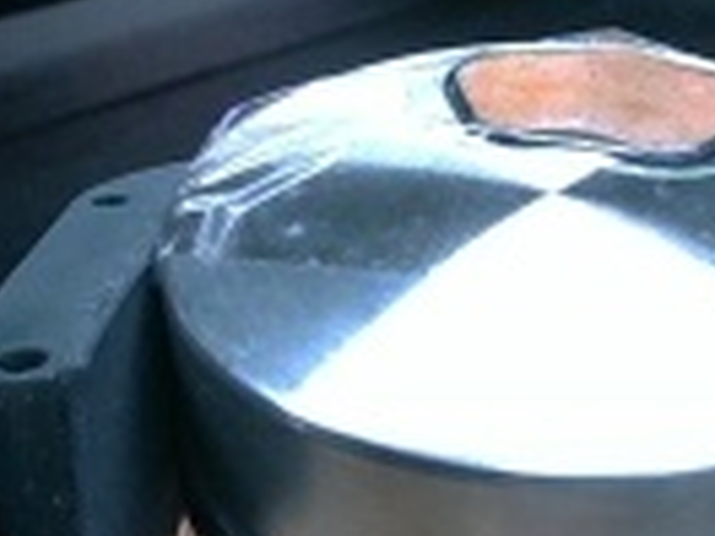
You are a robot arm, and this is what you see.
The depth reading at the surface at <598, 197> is 8.5 cm.
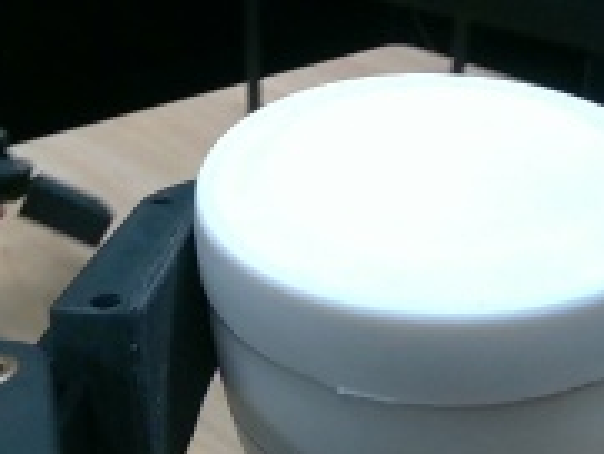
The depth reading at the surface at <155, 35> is 112.9 cm.
